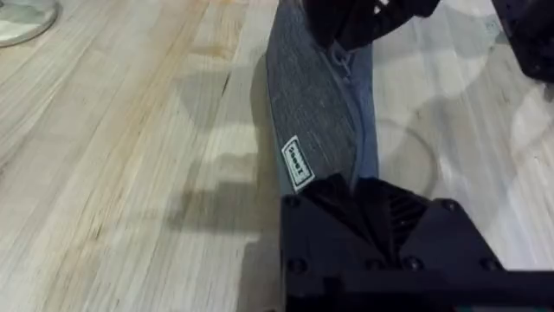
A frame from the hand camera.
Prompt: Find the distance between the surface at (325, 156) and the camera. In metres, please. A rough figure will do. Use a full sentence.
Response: From the viewpoint of this photo, the surface at (325, 156) is 0.22 meters away.

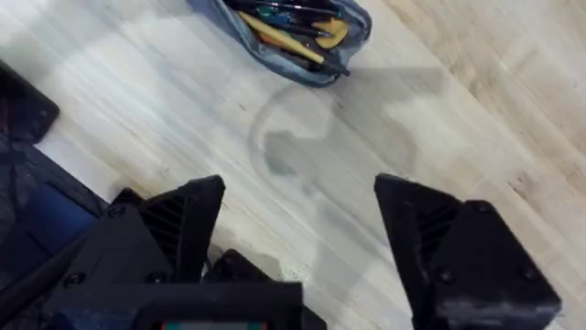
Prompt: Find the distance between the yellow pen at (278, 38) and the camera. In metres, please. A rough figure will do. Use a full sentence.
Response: From the viewpoint of this photo, the yellow pen at (278, 38) is 0.37 meters away.

